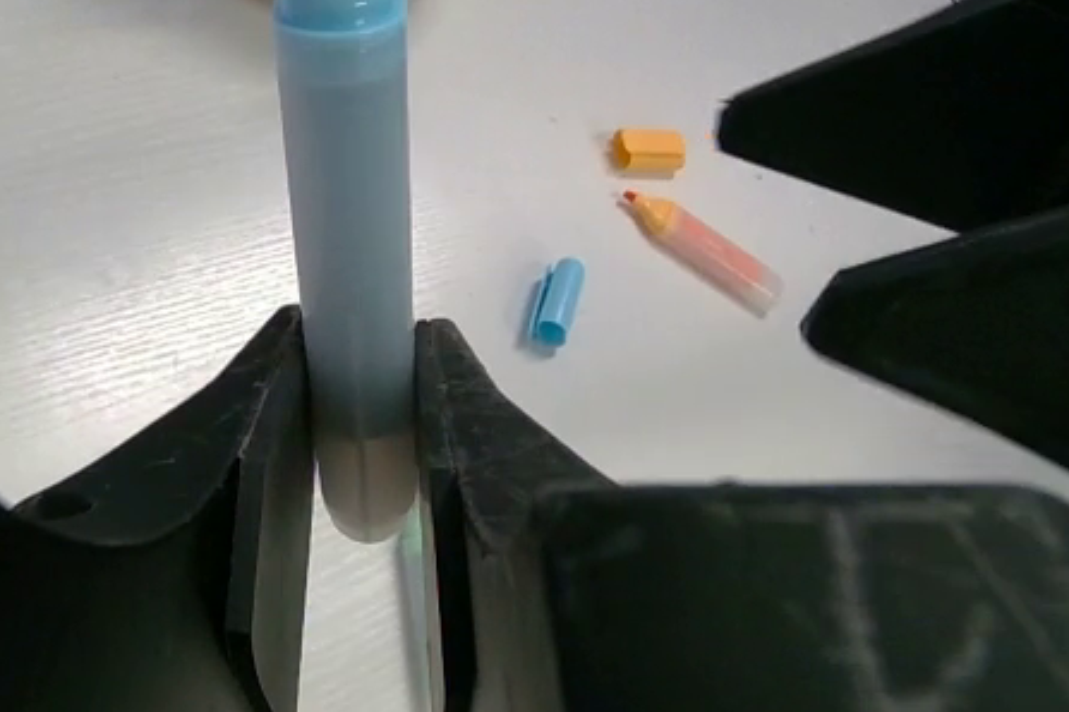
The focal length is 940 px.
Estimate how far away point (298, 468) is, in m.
0.085
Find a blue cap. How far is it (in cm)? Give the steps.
Location: (566, 276)
Edges: (546, 344), (568, 256)
Apparent size = √((568 - 546)² + (344 - 256)²) = 91 px
Real size ≈ 4.5 cm
Distance = focal length × real size / apparent size = 940 × 4.5 / 91 = 46.5 cm
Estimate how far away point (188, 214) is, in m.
0.408
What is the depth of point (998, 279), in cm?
13.3
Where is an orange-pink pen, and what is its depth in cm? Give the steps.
Location: (710, 252)
Edges: (624, 195), (776, 300)
Apparent size = √((776 - 624)² + (300 - 195)²) = 185 px
Real size ≈ 10.2 cm
Distance = focal length × real size / apparent size = 940 × 10.2 / 185 = 51.8 cm
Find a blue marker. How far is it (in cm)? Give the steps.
Location: (341, 1)
Edges: (286, 141), (406, 139)
Apparent size = √((406 - 286)² + (141 - 139)²) = 120 px
Real size ≈ 1.3 cm
Distance = focal length × real size / apparent size = 940 × 1.3 / 120 = 10.2 cm
